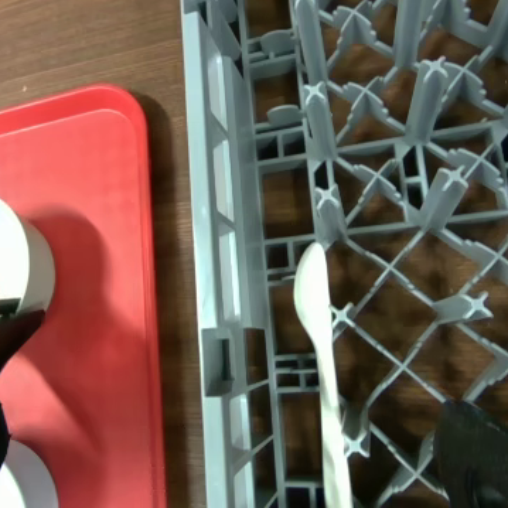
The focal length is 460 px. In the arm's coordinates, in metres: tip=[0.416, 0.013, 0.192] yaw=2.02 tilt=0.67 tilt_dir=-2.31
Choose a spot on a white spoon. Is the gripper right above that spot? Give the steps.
White spoon: at (326, 364)
Going straight down, the gripper lands at: (308, 369)
Offset right in the picture ≈ 0.012 m
Offset up in the picture ≈ 0.004 m
Picture right, in the arm's axes = (cos(yaw), sin(yaw)) = (cos(2.02), sin(2.02)) = (-0.434, 0.901)
Picture up, in the arm's axes = (-sin(yaw), cos(yaw)) = (-0.901, -0.434)
Move = offset right × picture right + offset up × picture up = 0.012 × (-0.434, 0.901) + 0.004 × (-0.901, -0.434) = (-0.009, 0.009) m
Target = tip + move = (0.416, 0.013) + (-0.009, 0.009) = (0.407, 0.022) m
Distance to move = √((-0.009)² + 0.009²) = 0.013 m
Lined up (within 0.02 m)? 0.013 < 0.02, so yes
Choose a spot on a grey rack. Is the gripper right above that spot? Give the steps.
Grey rack: at (211, 183)
Going straight down, the gripper lands at: (308, 369)
Offset right in the picture ≈ -0.035 m
Offset up in the picture ≈ 0.090 m
Picture right, in the arm's axes = (cos(yaw), sin(yaw)) = (cos(2.02), sin(2.02)) = (-0.434, 0.901)
Picture up, in the arm's axes = (-sin(yaw), cos(yaw)) = (-0.901, -0.434)
Move = offset right × picture right + offset up × picture up = -0.035 × (-0.434, 0.901) + 0.090 × (-0.901, -0.434) = (-0.066, -0.071) m
Target = tip + move = (0.416, 0.013) + (-0.066, -0.071) = (0.350, -0.058) m
Distance to move = √((-0.066)² + (-0.071)²) = 0.097 m
Lined up (within 0.02 m)? 0.097 ≥ 0.02, so no
